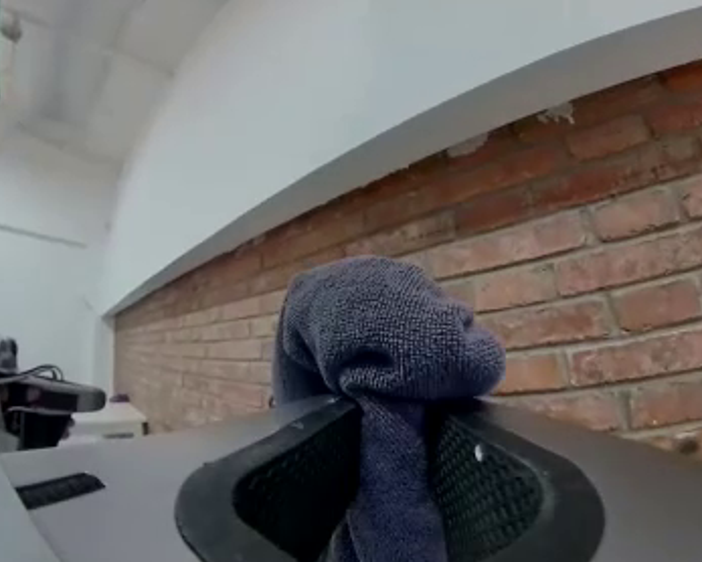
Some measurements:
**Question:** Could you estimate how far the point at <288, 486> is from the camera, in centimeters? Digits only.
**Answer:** 7.6

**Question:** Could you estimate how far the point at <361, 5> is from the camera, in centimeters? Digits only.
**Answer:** 43.5

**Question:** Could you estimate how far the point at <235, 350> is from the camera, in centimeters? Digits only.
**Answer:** 86.6

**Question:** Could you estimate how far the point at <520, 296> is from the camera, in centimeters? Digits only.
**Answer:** 37.6

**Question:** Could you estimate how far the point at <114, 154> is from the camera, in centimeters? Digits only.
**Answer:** 270.4

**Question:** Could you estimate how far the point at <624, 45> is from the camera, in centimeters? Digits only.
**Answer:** 19.7

